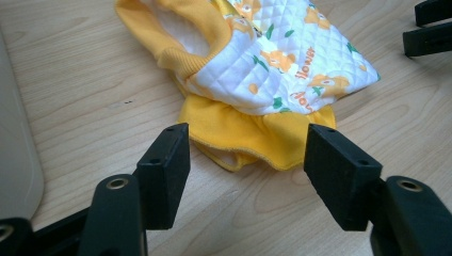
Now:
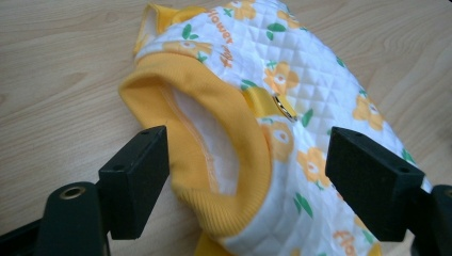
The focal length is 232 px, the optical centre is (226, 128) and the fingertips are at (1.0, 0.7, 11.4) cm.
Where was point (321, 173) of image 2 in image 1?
[282, 64]
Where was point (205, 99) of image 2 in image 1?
[182, 8]
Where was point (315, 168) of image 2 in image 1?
[276, 61]
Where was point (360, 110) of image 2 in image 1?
[310, 17]
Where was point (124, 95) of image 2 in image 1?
[119, 11]
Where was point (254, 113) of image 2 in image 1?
[220, 12]
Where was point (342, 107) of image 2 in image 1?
[295, 16]
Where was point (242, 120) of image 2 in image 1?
[210, 15]
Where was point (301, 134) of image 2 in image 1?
[265, 43]
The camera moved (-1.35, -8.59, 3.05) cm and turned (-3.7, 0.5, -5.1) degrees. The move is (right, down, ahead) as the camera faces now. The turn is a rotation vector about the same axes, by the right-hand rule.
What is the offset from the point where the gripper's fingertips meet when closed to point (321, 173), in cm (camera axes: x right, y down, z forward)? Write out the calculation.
In image 1: (282, 64)
Lens distortion: small
Corrected for the turn = (282, 64) rotated by (3.7, -0.5, 5.1) degrees = (287, 53)
Disparity in y = 53 - 173 = -120 px
Pixels from centre = 53 - 128 = -75 px
Depth = (focal length · move down - pixels from centre · move ahead) / disparity = (232 · (-8.59) - (-75) · 3.05) / (-120) = (-1992.88 - (-228.75)) / (-120) = -1764.13 / (-120) = 14.7 cm
Right of the camera = (x - centre x) · depth / focal length = (321 - 226) · 14.7 / 232 = 6.0 cm
Down from the camera = (y - centre y) · depth / focal length = (173 - 128) · 14.7 / 232 = 2.9 cm
From the fingertips = (right, down, depth) - fingertips = (6.0, 2.9, 14.7) - (1.0, 0.7, 11.4) = (5.0, 2.2, 3.3) cm
If I closed now, would that point be between the fingertips? no
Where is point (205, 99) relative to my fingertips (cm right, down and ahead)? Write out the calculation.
In image 1: (182, 8)
Lens distortion: small
Corrected for the turn = (182, 8) rotated by (3.7, -0.5, 5.1) degrees = (190, -16)
Disparity in y = -16 - 99 = -115 px
Pixels from centre = -16 - 128 = -144 px
Depth = (focal length · move down - pixels from centre · move ahead) / disparity = (232 · (-8.59) - (-144) · 3.05) / (-115) = (-1992.88 - (-439.2)) / (-115) = -1553.68 / (-115) = 13.5 cm
Right of the camera = (x - centre x) · depth / focal length = (205 - 226) · 13.5 / 232 = -1.2 cm
Down from the camera = (y - centre y) · depth / focal length = (99 - 128) · 13.5 / 232 = -1.7 cm
From the fingertips = (right, down, depth) - fingertips = (-1.2, -1.7, 13.5) - (1.0, 0.7, 11.4) = (-2.2, -2.4, 2.1) cm
If I closed now, would that point be between the fingertips? no
